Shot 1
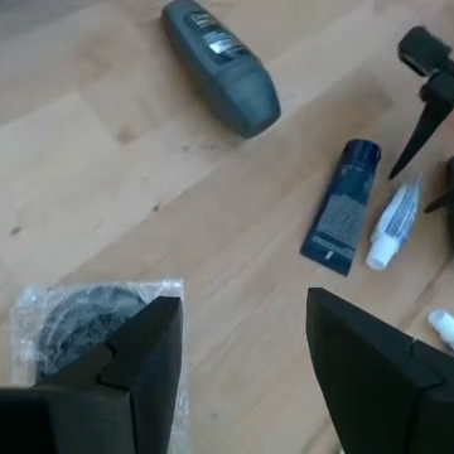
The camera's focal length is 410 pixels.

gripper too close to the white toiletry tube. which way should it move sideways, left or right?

Left.

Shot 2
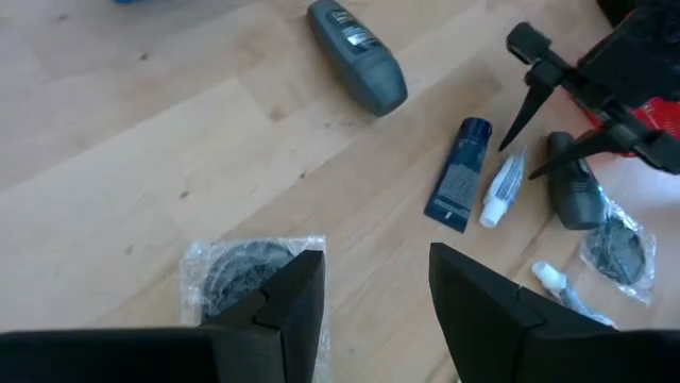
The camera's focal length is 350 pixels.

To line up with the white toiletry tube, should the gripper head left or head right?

Right.

